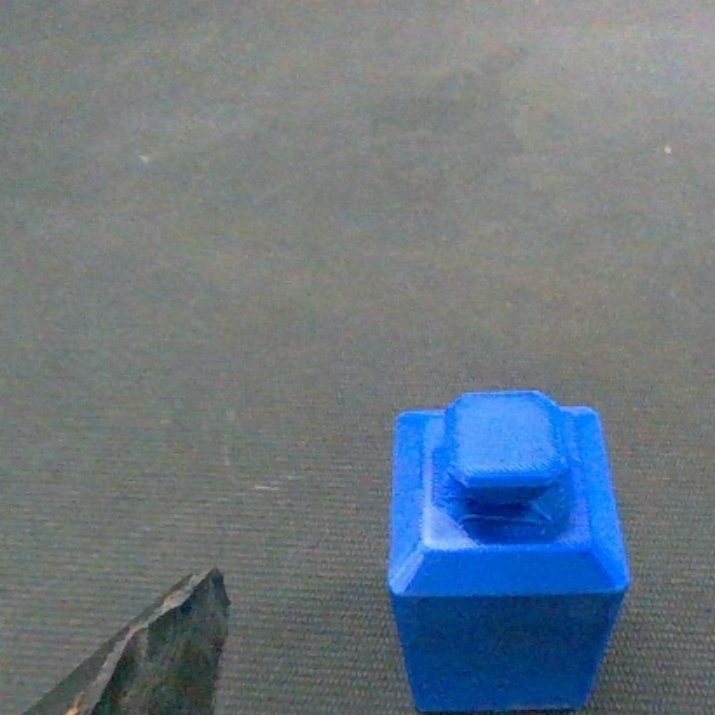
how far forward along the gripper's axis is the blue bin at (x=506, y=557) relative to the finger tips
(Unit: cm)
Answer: 2.6 centimetres.
